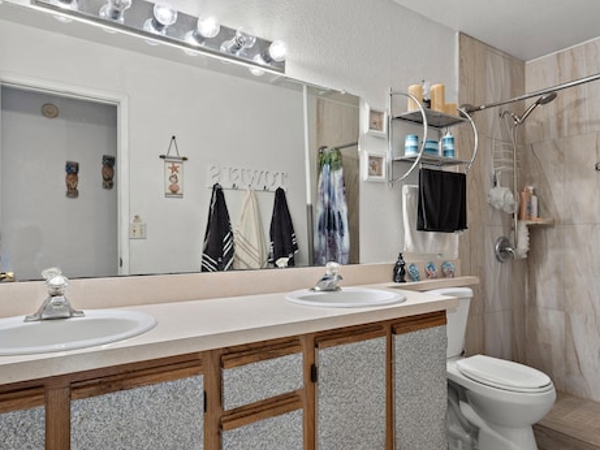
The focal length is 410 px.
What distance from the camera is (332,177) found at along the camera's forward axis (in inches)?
80.2

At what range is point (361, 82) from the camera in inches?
85.2

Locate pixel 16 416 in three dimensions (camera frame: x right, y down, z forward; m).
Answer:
(-0.57, 0.39, 0.85)

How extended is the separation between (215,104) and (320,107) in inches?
21.4

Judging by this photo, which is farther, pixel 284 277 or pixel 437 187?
pixel 437 187

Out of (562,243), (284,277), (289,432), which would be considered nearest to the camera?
(289,432)

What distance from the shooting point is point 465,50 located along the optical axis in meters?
2.62

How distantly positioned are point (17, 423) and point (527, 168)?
319 cm

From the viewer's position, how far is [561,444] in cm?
209

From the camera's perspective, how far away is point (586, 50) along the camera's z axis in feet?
8.77

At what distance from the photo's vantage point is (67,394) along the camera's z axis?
0.90 meters

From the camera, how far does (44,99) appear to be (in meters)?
1.39

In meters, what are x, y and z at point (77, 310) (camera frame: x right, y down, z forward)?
(-0.71, 0.27, 1.33)

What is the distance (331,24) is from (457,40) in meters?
1.01

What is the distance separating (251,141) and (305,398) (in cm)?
108

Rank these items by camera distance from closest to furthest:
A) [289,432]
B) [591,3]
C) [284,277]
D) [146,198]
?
[289,432] < [146,198] < [284,277] < [591,3]

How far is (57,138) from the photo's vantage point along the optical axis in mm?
1424

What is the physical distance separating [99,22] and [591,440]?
289cm

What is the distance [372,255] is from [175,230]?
105 centimetres

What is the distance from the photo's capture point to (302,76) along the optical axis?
196 centimetres

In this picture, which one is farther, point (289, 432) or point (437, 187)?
point (437, 187)

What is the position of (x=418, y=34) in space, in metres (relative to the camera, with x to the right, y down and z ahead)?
(0.70, -1.12, 2.41)

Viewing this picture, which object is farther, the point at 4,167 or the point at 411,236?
the point at 411,236
